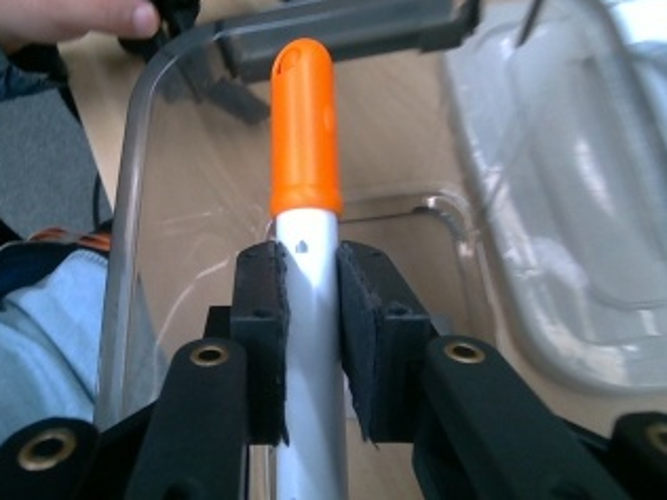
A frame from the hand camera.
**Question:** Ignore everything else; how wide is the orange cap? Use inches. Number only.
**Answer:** 0.6

